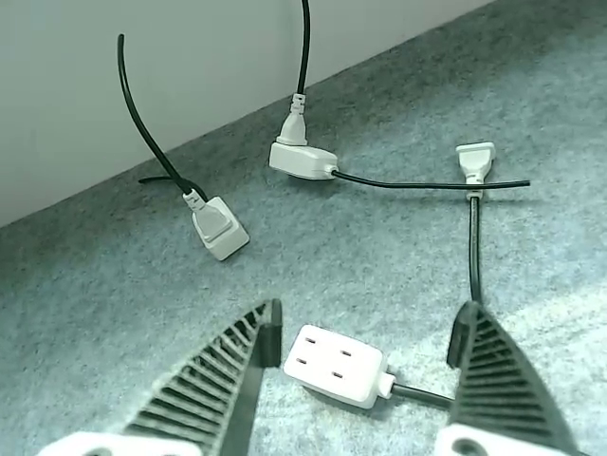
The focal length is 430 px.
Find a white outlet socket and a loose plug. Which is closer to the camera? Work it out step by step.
White outlet socket: pixel (335, 366), depth ≈ 21.6 cm
Loose plug: pixel (476, 157), depth ≈ 27.1 cm
Depths: 21.6 < 27.1
Answer: white outlet socket
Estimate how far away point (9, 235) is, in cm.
48.1
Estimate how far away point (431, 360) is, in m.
0.219
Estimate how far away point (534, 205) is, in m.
0.248
